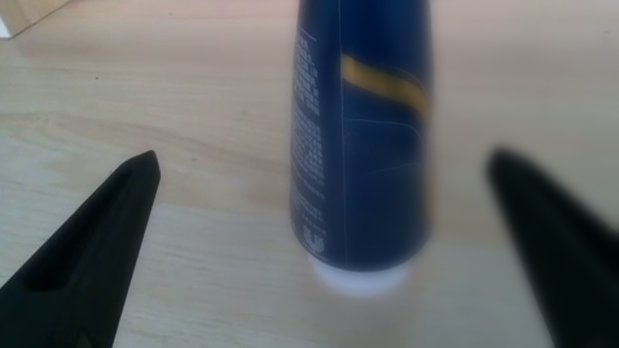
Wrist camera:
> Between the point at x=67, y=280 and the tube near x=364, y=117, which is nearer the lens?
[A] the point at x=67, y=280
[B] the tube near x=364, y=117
[A] the point at x=67, y=280
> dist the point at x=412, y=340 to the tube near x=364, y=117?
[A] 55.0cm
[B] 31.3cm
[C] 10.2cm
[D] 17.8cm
[C] 10.2cm
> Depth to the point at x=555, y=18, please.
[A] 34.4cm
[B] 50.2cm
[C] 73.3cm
[A] 34.4cm
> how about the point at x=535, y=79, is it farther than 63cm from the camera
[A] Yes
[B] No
[B] No
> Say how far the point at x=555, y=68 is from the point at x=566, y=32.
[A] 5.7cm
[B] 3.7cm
[A] 5.7cm
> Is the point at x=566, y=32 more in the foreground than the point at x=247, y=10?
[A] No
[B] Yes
[B] Yes
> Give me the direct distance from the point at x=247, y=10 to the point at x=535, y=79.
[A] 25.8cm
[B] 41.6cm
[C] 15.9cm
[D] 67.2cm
[A] 25.8cm
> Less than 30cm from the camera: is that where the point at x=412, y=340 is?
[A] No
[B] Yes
[B] Yes
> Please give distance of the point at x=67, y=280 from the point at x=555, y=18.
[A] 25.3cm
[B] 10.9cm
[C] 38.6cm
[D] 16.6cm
[C] 38.6cm
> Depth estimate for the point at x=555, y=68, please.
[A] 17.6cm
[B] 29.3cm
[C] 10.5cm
[B] 29.3cm
